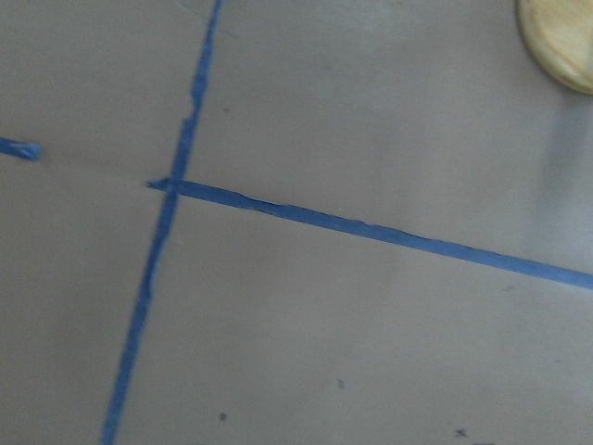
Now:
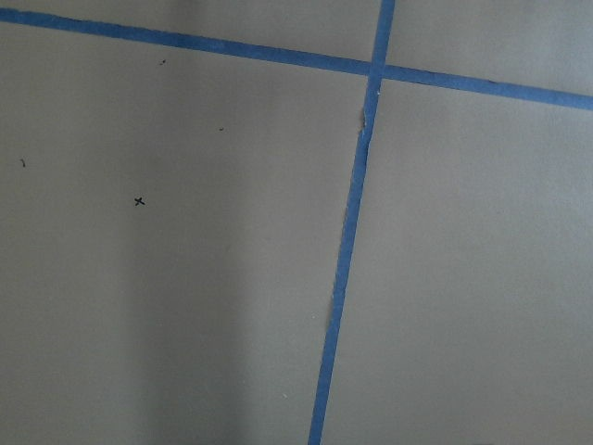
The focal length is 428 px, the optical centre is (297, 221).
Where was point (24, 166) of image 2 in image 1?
[342, 385]
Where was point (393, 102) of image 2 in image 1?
out of view
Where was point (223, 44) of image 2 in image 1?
[569, 273]
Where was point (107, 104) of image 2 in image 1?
[442, 325]
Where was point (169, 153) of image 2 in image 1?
[499, 380]
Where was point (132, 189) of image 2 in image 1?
[455, 417]
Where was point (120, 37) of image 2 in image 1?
[466, 258]
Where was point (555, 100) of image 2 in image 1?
out of view
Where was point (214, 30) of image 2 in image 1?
[561, 258]
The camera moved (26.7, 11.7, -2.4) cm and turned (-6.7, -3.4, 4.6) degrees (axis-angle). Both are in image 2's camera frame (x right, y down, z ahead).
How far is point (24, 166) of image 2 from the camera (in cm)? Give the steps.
Match in image 1: (342, 385)
Lens distortion: small
With the camera's turn undone = (342, 385) rotated by (6.7, 3.4, -4.6) degrees = (376, 326)
Parallax in x = 376 - 24 = 352 px
Pixels from centre = 376 - 297 = 79 px
Depth = (focal length * move right - pixels from centre * move ahead) / parallax = (428 * 26.7 - 79 * (-2.4)) / 352 = (11427.6 - (-189.6)) / 352 = 11617.2 / 352 = 33.0 cm
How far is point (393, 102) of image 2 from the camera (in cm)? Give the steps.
Match in image 1: out of view, so can't triangulate
Estimated depth ≈ 32.4 cm
